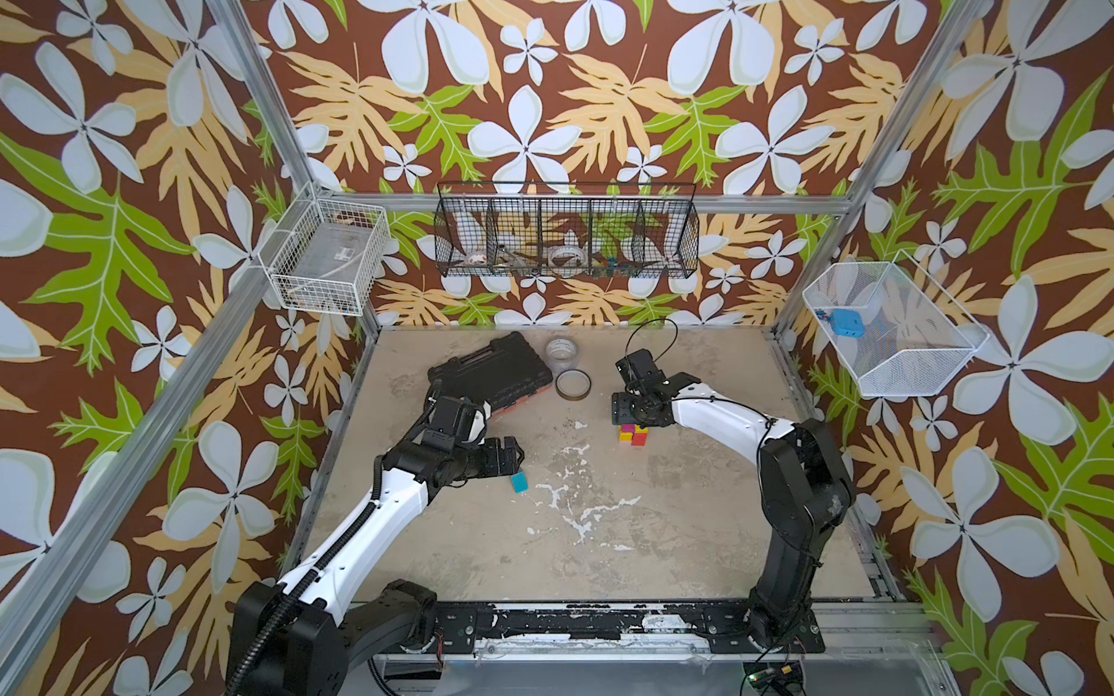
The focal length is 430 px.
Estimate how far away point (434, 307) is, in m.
1.22
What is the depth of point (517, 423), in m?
1.04
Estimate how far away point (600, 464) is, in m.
0.96
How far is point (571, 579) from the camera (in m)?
0.81
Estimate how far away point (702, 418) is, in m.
0.63
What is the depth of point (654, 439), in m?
1.00
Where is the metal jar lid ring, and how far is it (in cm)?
(570, 381), 110.5 cm
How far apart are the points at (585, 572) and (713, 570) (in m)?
0.25
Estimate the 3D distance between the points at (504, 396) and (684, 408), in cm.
48.3
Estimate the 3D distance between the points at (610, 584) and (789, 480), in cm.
45.2
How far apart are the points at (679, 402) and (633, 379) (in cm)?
13.1
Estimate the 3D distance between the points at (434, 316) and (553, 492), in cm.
63.7
